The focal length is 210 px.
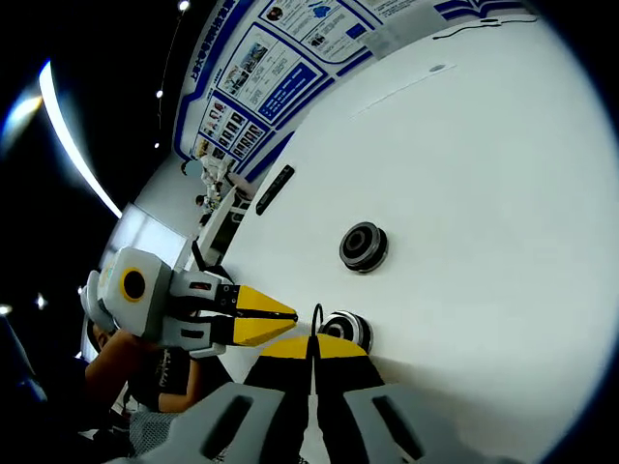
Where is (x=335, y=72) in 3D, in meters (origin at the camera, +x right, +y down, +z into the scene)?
(0.228, -1.755, 1.625)

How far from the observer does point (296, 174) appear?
19.02 inches

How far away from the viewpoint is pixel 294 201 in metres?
0.395

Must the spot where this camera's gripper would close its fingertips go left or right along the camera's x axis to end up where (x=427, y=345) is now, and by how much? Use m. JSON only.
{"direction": "right", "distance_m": 0.067}

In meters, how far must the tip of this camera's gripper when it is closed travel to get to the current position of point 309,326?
0.069

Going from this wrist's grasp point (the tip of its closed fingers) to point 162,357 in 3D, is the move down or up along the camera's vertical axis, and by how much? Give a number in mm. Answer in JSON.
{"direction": "down", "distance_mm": 421}

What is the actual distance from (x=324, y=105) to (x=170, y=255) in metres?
3.982

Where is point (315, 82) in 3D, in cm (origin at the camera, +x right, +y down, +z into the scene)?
(2.5, -173.4, 178.1)

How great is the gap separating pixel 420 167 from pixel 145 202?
4732 millimetres

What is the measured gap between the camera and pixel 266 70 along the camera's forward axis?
1.703 m

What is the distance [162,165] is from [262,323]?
194.34 inches

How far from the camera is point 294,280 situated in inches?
9.90

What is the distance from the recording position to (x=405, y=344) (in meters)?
0.113

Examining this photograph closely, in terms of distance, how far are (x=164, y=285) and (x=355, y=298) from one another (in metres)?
0.176

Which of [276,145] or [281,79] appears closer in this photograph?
[281,79]

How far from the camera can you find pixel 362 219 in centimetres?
21.2

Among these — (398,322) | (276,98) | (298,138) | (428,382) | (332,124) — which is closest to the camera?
(428,382)

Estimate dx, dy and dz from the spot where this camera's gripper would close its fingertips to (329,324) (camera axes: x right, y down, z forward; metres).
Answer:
(0.008, 0.003, 0.021)

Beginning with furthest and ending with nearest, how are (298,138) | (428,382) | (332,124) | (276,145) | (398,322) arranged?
(276,145) → (298,138) → (332,124) → (398,322) → (428,382)

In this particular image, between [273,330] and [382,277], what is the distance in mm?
94

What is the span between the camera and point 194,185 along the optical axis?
12.338 feet

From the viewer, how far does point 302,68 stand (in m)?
1.635

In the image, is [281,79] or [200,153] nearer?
[281,79]

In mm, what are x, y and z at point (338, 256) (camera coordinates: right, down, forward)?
(26, 18, 213)

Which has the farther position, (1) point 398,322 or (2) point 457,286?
(1) point 398,322

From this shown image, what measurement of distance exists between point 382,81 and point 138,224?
4.573 m

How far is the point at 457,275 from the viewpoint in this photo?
0.356 feet
